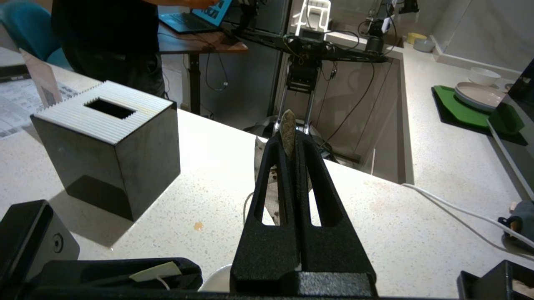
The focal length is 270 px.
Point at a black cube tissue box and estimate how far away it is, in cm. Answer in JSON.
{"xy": [108, 145], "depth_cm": 33.4}
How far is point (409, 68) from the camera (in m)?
1.199
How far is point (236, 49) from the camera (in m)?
1.250
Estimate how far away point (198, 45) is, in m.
1.249
